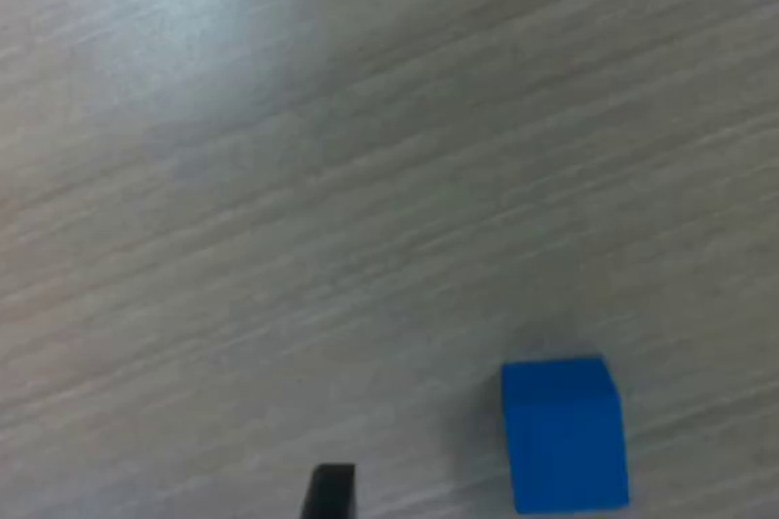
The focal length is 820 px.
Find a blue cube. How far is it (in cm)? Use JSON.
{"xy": [562, 405], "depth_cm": 18.0}
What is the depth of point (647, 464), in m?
0.207
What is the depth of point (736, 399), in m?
0.203
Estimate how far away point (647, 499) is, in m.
0.208
